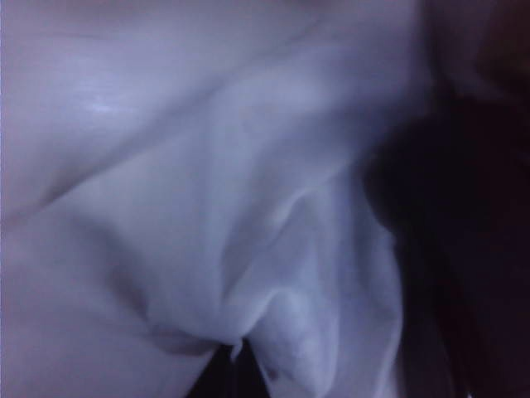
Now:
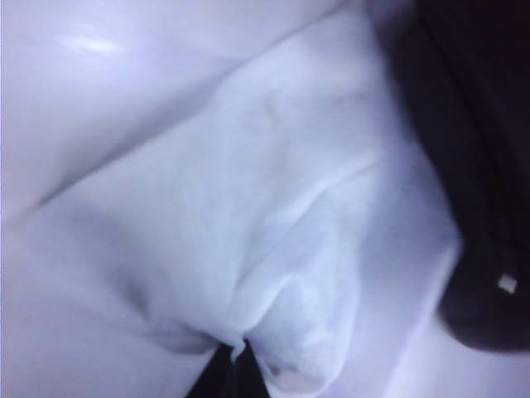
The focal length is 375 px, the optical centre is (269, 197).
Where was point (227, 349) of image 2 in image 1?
on the gripper
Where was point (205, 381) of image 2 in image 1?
on the gripper
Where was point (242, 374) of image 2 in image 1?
on the gripper
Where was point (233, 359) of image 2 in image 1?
on the gripper
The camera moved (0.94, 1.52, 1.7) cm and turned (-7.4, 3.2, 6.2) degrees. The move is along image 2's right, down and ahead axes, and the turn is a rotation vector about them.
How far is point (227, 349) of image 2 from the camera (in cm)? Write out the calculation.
Match in image 1: it moves with the camera, so can't triangulate
Depth by eye ≈ 8.8 cm
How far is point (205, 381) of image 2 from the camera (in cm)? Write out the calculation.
Match in image 1: it moves with the camera, so can't triangulate
Depth by eye ≈ 7.9 cm
